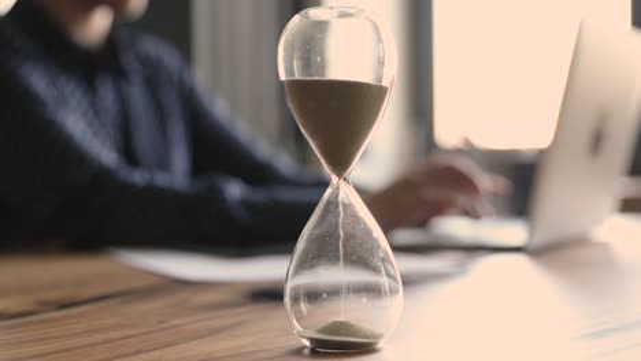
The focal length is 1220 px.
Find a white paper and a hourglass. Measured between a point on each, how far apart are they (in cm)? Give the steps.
White paper: pixel (258, 265), depth ~ 87.3 cm
Hourglass: pixel (341, 220), depth ~ 63.4 cm
Difference across the image ~ 6.9 cm
Depth difference = 87.3 - 63.4 = 23.9 cm
Straight-line distance = sqrt(difference across the image**2 + depth difference**2) = sqrt(6.9**2 + 23.9**2) = 24.9 cm
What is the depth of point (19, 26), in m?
1.256
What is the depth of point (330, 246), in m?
0.629
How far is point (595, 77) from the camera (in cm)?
93.3
